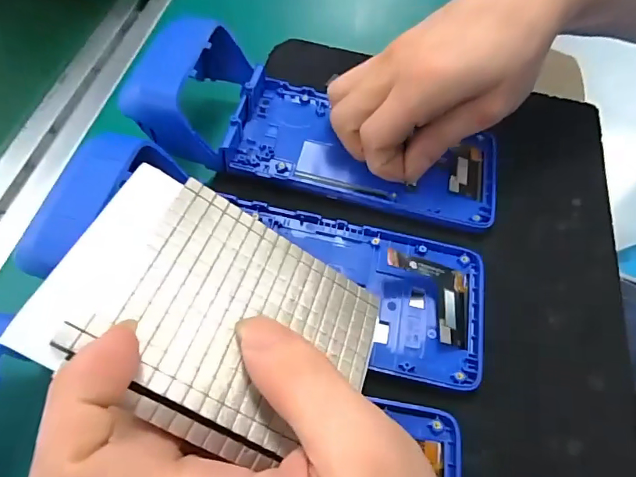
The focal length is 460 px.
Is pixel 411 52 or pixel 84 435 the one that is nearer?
pixel 84 435

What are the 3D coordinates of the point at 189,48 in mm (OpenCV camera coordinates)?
(-74, -109, 267)

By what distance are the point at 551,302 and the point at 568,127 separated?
0.493 feet

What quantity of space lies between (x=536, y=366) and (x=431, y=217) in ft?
0.324

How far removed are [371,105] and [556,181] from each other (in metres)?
0.141

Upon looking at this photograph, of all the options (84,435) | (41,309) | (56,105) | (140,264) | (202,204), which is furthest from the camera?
(56,105)

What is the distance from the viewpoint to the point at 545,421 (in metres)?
0.231

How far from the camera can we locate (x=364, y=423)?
0.416ft

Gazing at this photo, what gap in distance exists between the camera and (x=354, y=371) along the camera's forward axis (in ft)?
0.606

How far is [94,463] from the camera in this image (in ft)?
0.354

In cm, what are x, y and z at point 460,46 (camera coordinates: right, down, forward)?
(7.0, -9.5, 23.0)

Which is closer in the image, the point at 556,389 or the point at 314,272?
the point at 314,272

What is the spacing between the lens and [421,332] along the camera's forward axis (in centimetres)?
23.7

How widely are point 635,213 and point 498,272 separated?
1.379 m

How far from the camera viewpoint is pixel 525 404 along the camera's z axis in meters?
0.235

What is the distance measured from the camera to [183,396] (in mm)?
143

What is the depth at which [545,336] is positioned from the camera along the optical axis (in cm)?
25.0

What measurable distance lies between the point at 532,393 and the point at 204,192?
0.193 metres

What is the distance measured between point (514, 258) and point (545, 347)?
53mm

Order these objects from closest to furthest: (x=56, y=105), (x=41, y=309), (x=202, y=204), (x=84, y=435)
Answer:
(x=84, y=435) < (x=41, y=309) < (x=202, y=204) < (x=56, y=105)

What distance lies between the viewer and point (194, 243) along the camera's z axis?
170mm

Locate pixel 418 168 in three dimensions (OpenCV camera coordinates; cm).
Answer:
(5.9, -4.1, 26.9)
